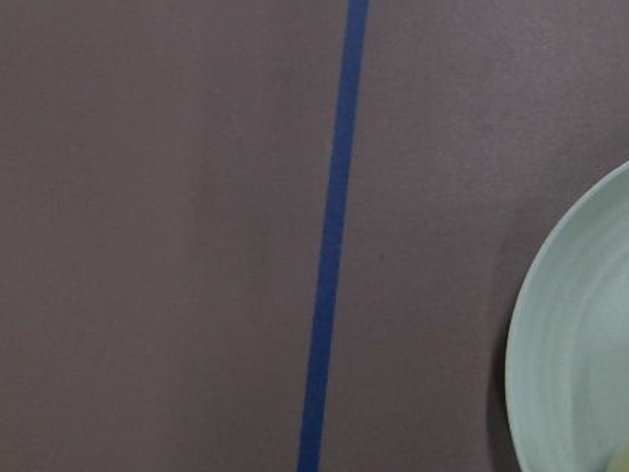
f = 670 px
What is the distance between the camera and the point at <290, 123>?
~33.9 cm
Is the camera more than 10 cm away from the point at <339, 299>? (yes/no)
Yes
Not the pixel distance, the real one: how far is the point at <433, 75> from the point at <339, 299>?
~12.0 cm
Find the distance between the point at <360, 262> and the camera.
~32.1 cm
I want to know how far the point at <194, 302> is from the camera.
~33.0 cm
